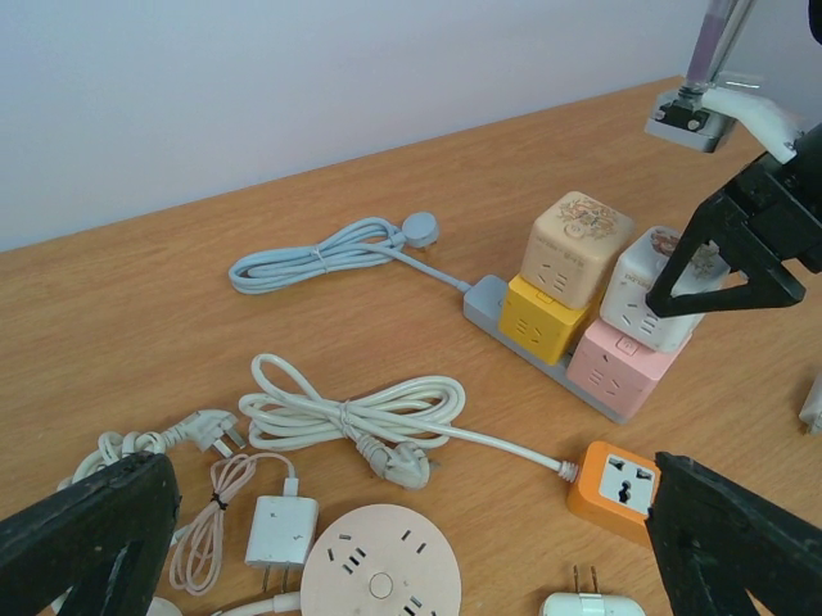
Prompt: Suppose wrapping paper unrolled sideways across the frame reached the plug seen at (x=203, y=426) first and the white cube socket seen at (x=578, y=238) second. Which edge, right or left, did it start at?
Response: Left

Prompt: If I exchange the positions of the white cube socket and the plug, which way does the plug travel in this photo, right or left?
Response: Right

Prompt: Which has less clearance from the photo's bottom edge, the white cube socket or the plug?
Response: The plug

